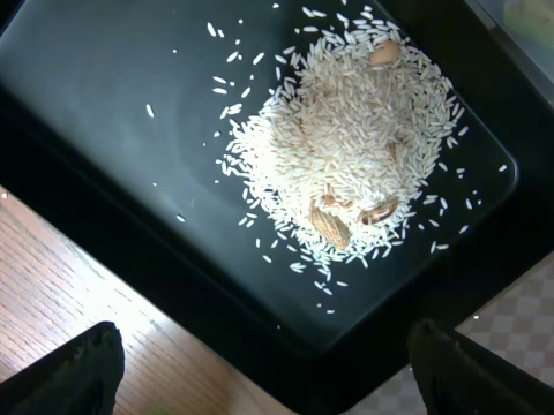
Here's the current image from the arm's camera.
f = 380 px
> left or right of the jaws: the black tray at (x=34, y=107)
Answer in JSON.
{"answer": "left"}
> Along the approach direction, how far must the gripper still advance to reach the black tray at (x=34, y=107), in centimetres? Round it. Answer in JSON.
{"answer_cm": 12}
